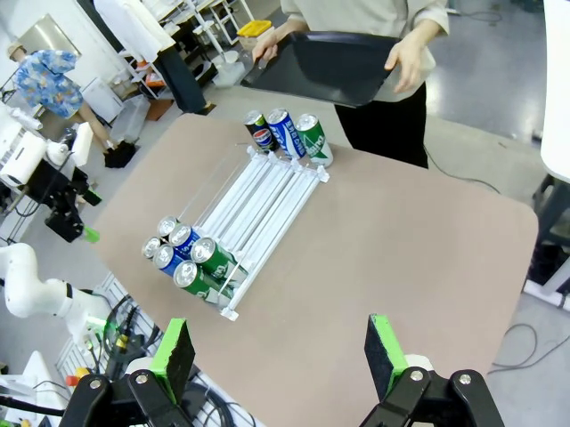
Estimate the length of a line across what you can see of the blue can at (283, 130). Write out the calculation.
Actual span ≈ 13.5 cm
Opposite edges: (273, 109), (298, 159)
Span in pixels = sqrt((298 - 273)^2 + (159 - 109)^2) = 56 px
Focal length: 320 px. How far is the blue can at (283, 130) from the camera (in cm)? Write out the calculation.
Depth = focal length * actual span / span in pixels = 320 * 13.5 / 56 = 77.1 cm
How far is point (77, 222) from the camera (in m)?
0.438
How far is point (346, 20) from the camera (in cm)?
70.3
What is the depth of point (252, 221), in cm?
73.9
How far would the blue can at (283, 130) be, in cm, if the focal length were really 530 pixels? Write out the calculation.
Depth = focal length * actual span / span in pixels = 530 * 13.5 / 56 = 127.8 cm
